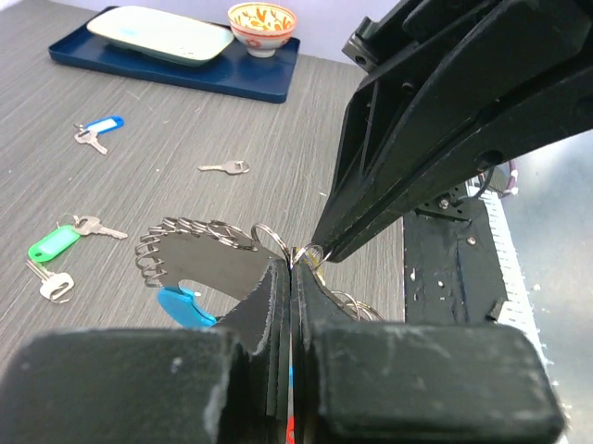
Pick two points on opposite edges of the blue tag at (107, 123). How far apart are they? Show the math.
Real size ≈ 4.0 cm
Opposite edges: (91, 129), (123, 119)
Size in the image = √((123 - 91)² + (129 - 119)²) = 34 px
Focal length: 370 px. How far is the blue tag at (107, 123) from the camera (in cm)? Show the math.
Depth = focal length × real size / size in the image = 370 × 4.0 / 34 = 43.5 cm
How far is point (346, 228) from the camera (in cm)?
15.6
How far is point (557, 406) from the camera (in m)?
0.031
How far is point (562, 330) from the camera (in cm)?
34.7
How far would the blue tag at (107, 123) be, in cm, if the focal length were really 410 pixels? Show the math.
Depth = focal length × real size / size in the image = 410 × 4.0 / 34 = 48.2 cm
